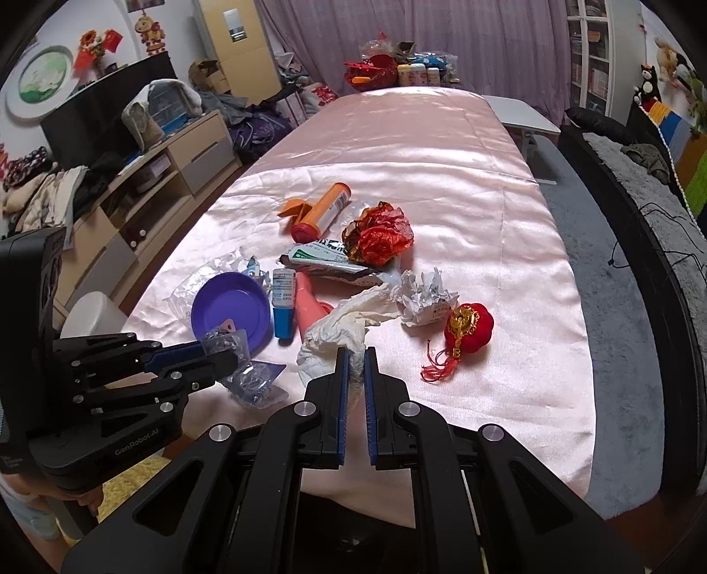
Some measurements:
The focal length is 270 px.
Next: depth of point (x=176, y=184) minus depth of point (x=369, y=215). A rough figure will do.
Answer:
Relative to point (x=369, y=215), point (x=176, y=184) is further back by 1068 mm.
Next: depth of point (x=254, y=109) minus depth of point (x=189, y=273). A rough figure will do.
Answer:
Relative to point (x=189, y=273), point (x=254, y=109) is further back by 1303 mm.
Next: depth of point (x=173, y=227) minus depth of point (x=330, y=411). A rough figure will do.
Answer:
Relative to point (x=330, y=411), point (x=173, y=227) is further back by 1205 mm.
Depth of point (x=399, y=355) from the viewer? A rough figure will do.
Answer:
The camera is separated from point (x=399, y=355) by 197 mm.
